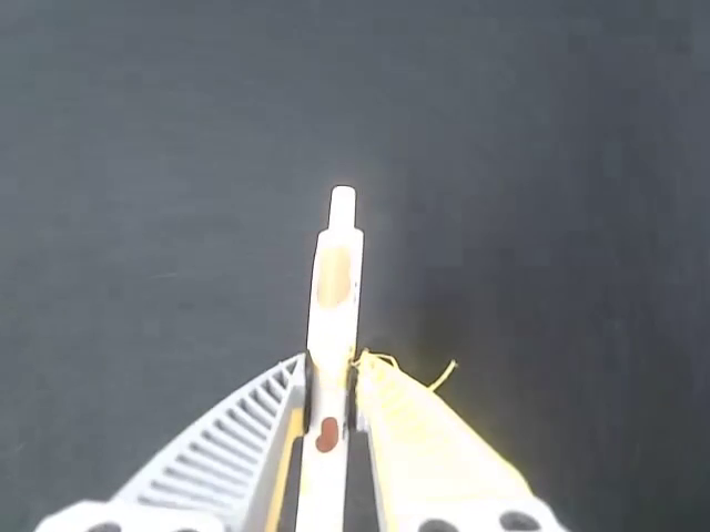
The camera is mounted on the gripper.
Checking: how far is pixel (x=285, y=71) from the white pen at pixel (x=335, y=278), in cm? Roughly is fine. 9 cm.
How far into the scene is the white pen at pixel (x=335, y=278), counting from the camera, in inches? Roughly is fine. 5 in.
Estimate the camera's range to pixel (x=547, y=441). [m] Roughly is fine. 0.16 m.
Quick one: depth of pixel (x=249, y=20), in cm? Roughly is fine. 18 cm.
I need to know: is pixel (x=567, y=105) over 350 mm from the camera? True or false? False.
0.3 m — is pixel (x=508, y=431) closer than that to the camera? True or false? True.
